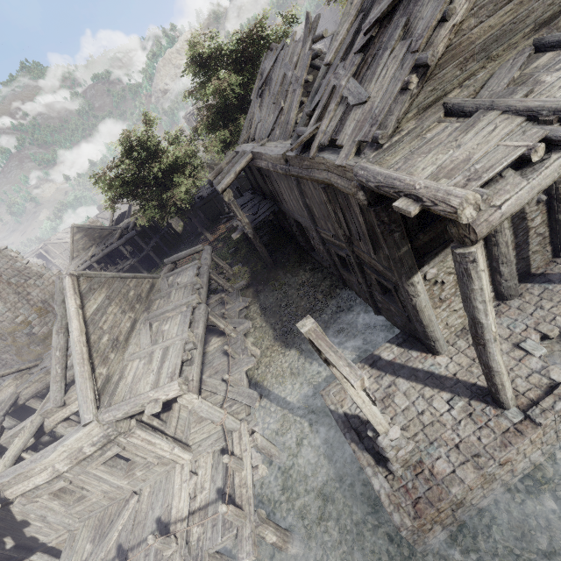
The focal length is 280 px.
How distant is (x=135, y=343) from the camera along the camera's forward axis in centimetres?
1040

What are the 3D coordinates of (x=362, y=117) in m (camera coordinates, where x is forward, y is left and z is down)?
(5.98, -1.75, -3.49)

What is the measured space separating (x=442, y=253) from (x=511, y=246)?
199 cm

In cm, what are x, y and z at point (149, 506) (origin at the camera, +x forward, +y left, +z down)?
(862, 403, 694)

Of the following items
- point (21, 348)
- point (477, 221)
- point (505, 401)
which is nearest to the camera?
point (477, 221)

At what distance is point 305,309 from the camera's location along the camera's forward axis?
13.9 metres

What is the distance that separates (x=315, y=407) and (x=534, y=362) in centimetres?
665

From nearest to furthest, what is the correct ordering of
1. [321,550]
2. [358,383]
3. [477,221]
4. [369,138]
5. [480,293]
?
1. [358,383]
2. [477,221]
3. [480,293]
4. [369,138]
5. [321,550]

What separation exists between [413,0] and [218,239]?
22764 mm

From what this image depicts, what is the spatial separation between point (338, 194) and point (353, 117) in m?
1.83

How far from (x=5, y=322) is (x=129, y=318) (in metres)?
17.6

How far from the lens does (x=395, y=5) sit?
6.21 meters

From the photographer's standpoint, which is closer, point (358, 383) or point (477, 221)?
point (358, 383)

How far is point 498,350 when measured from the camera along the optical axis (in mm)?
5426

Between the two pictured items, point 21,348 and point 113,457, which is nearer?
point 113,457

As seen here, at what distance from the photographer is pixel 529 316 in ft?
24.9

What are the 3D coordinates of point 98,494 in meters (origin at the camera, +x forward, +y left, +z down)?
(9.15, 5.93, 6.99)

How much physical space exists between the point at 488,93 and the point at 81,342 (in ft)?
39.7

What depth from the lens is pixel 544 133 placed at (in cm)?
422

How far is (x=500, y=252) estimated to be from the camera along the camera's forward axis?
23.9 ft

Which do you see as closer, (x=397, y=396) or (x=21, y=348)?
(x=397, y=396)

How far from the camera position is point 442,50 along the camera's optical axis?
5152 mm

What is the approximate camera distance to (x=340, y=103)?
6941 mm
